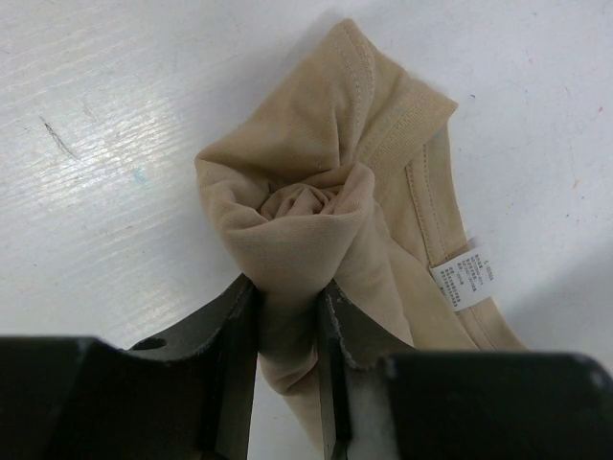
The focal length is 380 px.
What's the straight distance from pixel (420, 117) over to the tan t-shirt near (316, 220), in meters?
Roughly 0.085 meters in a straight line.
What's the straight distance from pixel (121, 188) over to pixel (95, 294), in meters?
Roughly 0.049 meters in a straight line.
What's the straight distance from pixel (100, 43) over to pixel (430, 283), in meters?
Roughly 0.185 meters in a straight line.
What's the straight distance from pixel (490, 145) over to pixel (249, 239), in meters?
Roughly 0.142 meters in a straight line.
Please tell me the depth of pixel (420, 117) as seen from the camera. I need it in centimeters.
17.2 centimeters or so.
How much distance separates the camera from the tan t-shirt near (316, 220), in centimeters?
Close to 12.4 centimeters.
